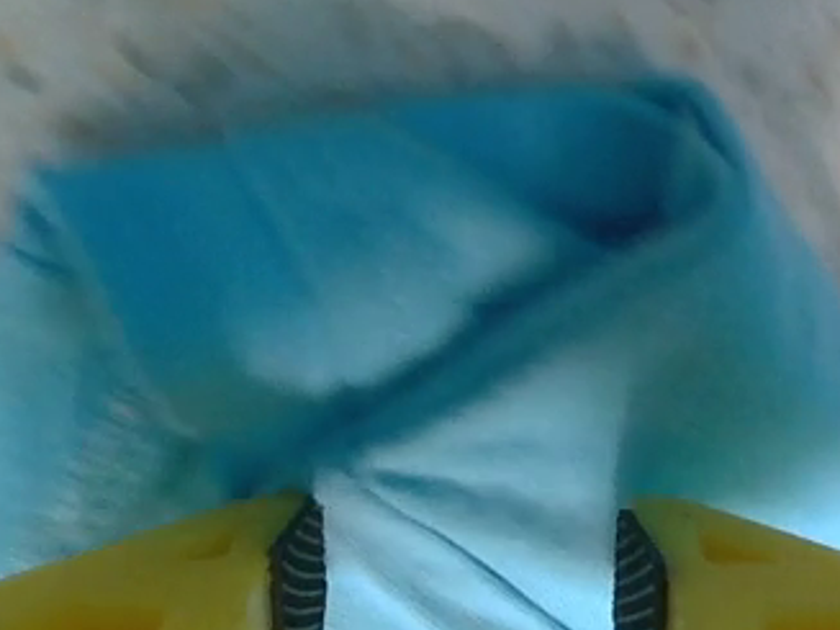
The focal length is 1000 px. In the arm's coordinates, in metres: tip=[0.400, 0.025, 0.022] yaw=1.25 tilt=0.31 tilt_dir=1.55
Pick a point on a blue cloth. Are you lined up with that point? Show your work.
Blue cloth: at (489, 320)
Spot straight below the gripper: (442, 491)
Gap right in the image ≈ 0.005 m
Gap up in the image ≈ 0.021 m
Image right, in the arm's axes = (cos(yaw), sin(yaw)) = (cos(1.25), sin(1.25)) = (0.315, 0.949)
Image up, in the arm's axes = (-sin(yaw), cos(yaw)) = (-0.949, 0.315)
Move = gap right × image right + gap up × image up = 0.005 × (0.315, 0.949) + 0.021 × (-0.949, 0.315) = (-0.018, 0.011) m
New position = tip + move = (0.400, 0.025) + (-0.018, 0.011) = (0.382, 0.036) m
Length of the move = √((-0.018)² + 0.011²) = 0.021 m
Lined up (within 0.02 m)? 0.021 ≥ 0.02, so no
